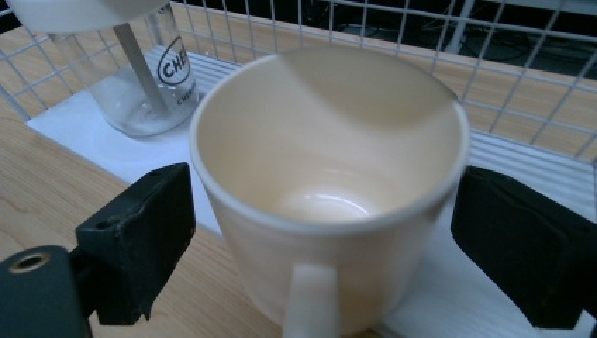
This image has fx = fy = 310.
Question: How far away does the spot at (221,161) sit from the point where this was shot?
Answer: Somewhere near 10.0 centimetres.

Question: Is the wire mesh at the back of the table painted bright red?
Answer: No, the wire mesh is white or light grey.

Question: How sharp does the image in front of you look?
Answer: Slightly soft and blurry

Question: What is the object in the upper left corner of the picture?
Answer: A clear glass container with black lettering

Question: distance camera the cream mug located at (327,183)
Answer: I'd estimate 15.5 centimetres.

